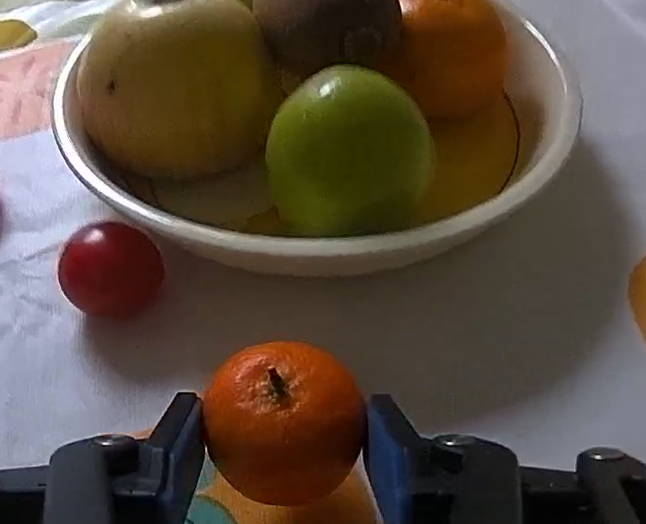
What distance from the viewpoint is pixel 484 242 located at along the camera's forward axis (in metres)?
0.234

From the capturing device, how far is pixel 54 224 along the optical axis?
0.783 feet

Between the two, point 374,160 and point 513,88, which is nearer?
point 374,160

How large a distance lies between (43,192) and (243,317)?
0.103 m

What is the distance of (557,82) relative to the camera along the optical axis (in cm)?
24.7

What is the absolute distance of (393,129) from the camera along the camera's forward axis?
195 millimetres

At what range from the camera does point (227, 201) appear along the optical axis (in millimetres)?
236

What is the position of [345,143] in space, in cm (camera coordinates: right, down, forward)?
(0.7, -3.4, 19.3)

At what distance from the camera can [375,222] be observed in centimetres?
19.9

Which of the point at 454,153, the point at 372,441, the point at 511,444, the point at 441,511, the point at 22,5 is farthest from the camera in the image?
the point at 22,5

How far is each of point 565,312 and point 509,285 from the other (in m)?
0.021

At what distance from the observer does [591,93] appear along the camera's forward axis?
0.295 metres

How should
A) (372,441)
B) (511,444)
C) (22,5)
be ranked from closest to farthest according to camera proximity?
(372,441) < (511,444) < (22,5)

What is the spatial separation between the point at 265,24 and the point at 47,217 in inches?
4.27

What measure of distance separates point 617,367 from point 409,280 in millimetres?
75

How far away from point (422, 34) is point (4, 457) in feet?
0.651

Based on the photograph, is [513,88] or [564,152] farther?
[513,88]

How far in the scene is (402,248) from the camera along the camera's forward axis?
186mm

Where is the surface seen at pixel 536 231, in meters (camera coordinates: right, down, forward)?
(0.078, -0.011, 0.238)

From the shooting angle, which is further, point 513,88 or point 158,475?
point 513,88

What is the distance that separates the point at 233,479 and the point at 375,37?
5.92 inches

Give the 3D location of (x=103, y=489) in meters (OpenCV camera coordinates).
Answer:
(-0.029, 0.030, 0.083)

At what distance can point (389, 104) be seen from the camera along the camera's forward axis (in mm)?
196
